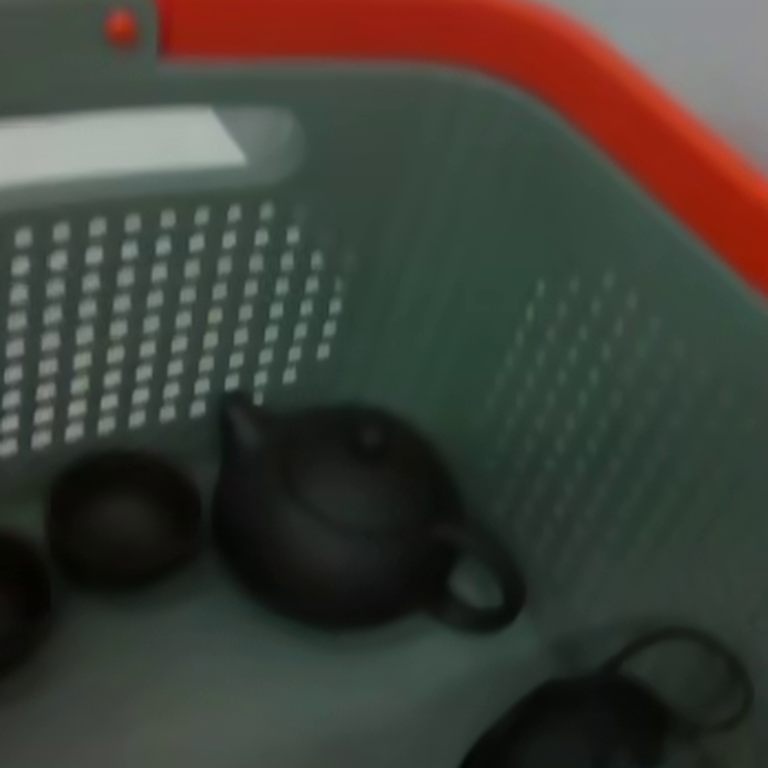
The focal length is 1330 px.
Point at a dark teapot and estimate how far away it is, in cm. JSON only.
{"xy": [343, 528], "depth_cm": 42.5}
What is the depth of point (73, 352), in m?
0.404
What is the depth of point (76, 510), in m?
0.427
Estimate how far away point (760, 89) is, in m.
0.439
